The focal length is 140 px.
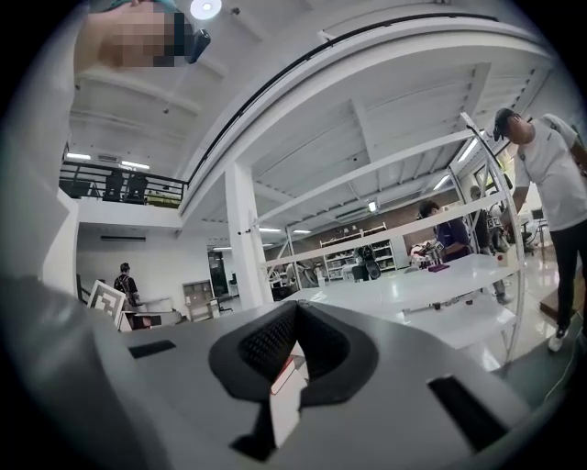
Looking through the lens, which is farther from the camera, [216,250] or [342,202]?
[216,250]

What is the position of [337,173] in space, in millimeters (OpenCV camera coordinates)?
(834, -1226, 2659)

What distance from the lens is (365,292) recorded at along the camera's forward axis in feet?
3.40

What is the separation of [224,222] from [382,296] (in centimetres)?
402.2

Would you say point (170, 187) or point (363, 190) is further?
point (170, 187)

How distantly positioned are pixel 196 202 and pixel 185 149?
2.61 metres

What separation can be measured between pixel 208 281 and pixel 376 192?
4915 mm

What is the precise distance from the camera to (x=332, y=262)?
545.8cm

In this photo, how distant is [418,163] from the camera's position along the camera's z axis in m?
0.78

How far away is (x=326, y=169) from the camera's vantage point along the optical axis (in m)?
2.45

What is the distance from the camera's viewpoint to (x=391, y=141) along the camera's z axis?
185.7 cm

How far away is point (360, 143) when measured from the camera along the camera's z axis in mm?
1877

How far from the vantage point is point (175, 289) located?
3.08 metres

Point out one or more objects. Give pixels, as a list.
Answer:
- red case (284, 371)

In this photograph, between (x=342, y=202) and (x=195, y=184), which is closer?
(x=342, y=202)

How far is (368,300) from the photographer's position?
856 mm

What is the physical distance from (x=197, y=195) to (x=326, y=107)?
2317 millimetres

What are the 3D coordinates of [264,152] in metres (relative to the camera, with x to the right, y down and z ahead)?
(-0.361, -0.920, 1.430)
